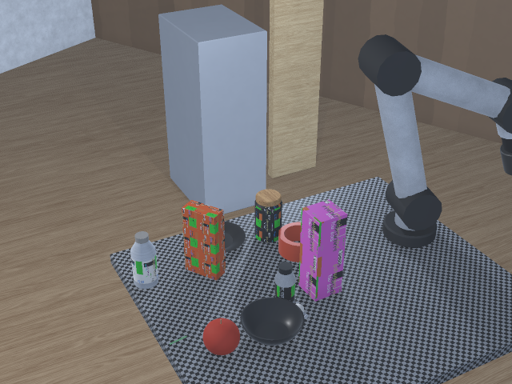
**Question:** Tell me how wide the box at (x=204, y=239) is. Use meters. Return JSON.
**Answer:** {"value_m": 0.10}

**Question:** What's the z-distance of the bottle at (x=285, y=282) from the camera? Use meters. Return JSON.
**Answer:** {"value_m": 1.51}

